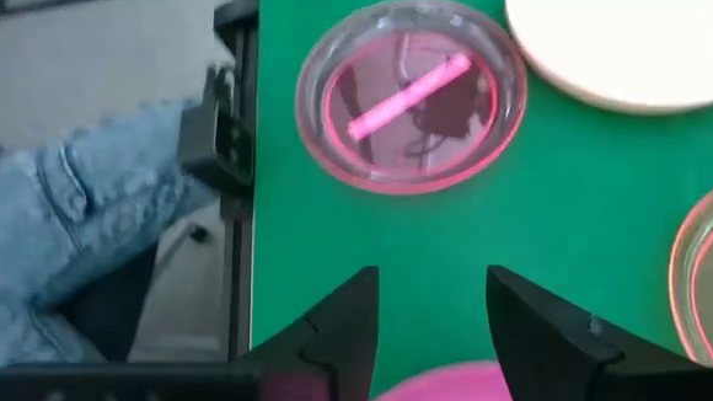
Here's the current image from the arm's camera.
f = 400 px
The gripper-frame vertical offset from the gripper line to the hot-pink plate at (446,395) comes out to 111 mm down.
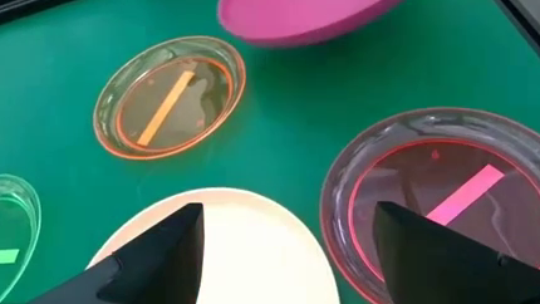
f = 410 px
The gripper-frame vertical offset from the gripper line to the white plate at (235,264) comes out to 109 mm down.
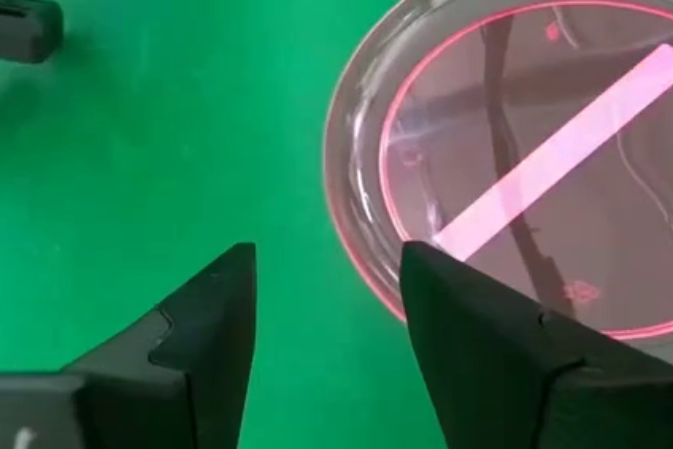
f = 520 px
The gripper-frame vertical offset from the gripper line to the pink plate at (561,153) comes out to 10 mm up.
